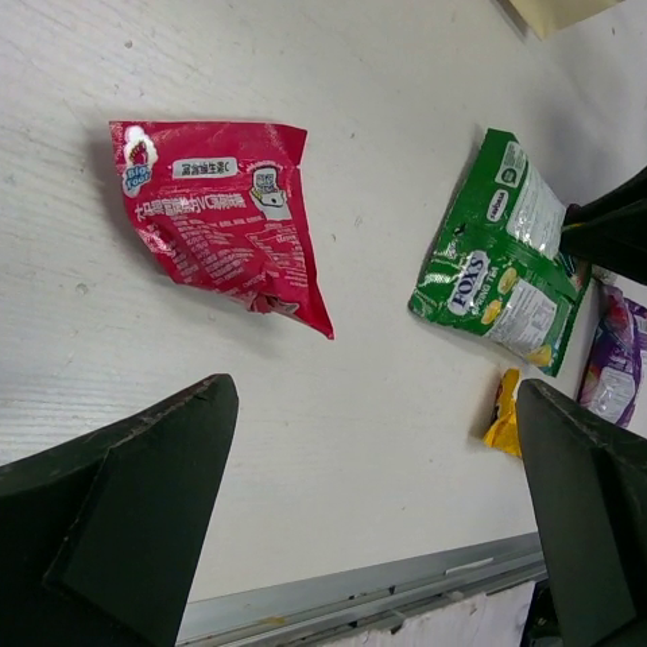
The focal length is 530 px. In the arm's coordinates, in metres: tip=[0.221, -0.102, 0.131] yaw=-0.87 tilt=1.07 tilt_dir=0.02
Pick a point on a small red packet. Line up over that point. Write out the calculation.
Small red packet: at (209, 188)
Spot straight below the gripper: (176, 343)
Gap right in the picture ~ 0.014 m
Gap up in the picture ~ 0.066 m
Picture right, in the arm's axes = (cos(yaw), sin(yaw)) = (cos(-0.87), sin(-0.87)) = (0.645, -0.764)
Picture up, in the arm's axes = (-sin(yaw), cos(yaw)) = (0.764, 0.645)
Move = gap right * picture right + gap up * picture up = 0.014 * (0.645, -0.764) + 0.066 * (0.764, 0.645) = (0.059, 0.032) m
Goal = tip + move = (0.221, -0.102) + (0.059, 0.032) = (0.280, -0.070) m
Distance to move = sqrt(0.059**2 + 0.032**2) = 0.067 m
Lined up already (within 0.02 m)? 0.067 >= 0.02, so no
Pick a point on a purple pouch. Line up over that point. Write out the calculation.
Purple pouch: at (623, 344)
Spot straight below the gripper: (176, 343)
Gap right in the picture ~ 0.430 m
Gap up in the picture ~ -0.047 m
Picture right, in the arm's axes = (cos(yaw), sin(yaw)) = (cos(-0.87), sin(-0.87)) = (0.645, -0.764)
Picture up, in the arm's axes = (-sin(yaw), cos(yaw)) = (0.764, 0.645)
Move = gap right * picture right + gap up * picture up = 0.430 * (0.645, -0.764) + (-0.047) * (0.764, 0.645) = (0.241, -0.359) m
Goal = tip + move = (0.221, -0.102) + (0.241, -0.359) = (0.462, -0.461) m
Distance to move = sqrt(0.241**2 + (-0.359)**2) = 0.432 m
Lined up already (within 0.02 m)? 0.432 >= 0.02, so no
